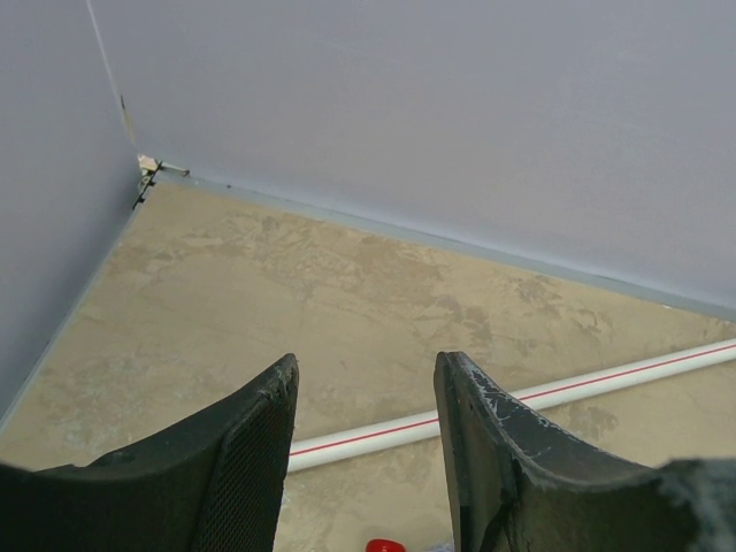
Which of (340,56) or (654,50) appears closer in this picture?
(654,50)

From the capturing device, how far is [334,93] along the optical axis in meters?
0.513

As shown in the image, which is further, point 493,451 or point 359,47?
point 359,47

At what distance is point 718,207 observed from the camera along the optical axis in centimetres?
52.5

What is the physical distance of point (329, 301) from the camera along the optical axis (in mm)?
574

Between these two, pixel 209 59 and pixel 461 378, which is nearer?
pixel 461 378

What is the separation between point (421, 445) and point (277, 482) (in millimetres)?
407

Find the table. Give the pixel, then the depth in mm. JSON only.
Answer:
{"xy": [254, 289], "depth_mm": 570}

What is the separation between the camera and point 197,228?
1.987 feet

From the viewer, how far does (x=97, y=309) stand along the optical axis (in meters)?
0.531

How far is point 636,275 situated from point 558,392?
230mm

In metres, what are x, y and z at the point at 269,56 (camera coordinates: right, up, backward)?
(-0.096, 0.216, -0.495)

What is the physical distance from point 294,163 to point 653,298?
1.668ft

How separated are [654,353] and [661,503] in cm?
65.8

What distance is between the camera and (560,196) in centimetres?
56.1

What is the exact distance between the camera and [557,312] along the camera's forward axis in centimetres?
61.1

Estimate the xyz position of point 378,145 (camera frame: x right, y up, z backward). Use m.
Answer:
(0.013, 0.147, -0.558)

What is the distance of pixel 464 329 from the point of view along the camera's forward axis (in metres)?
0.578
